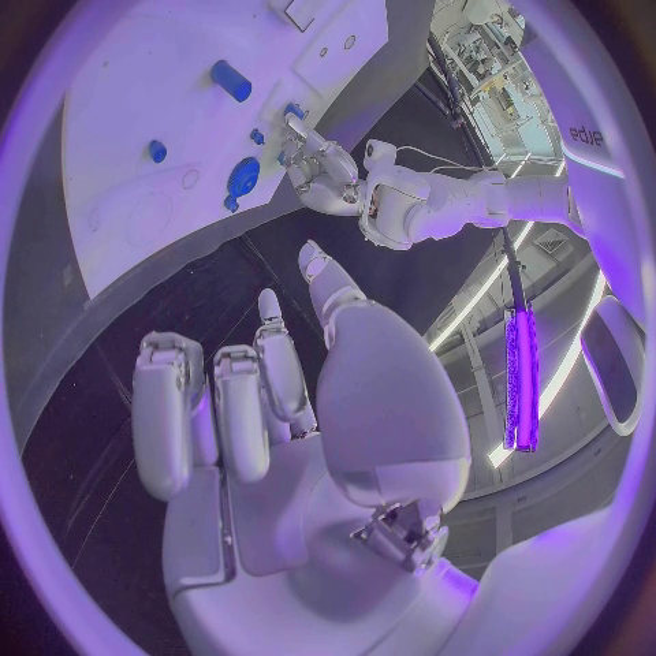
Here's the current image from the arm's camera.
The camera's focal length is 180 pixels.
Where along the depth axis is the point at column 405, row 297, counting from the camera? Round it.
Roughly 114 centimetres.
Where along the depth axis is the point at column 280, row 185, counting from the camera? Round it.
Roughly 40 centimetres.
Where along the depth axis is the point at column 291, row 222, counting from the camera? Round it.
Roughly 92 centimetres.
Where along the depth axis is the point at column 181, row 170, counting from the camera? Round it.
Roughly 14 centimetres.
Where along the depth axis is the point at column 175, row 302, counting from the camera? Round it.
Roughly 65 centimetres.
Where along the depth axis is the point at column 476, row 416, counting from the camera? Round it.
Roughly 201 centimetres.
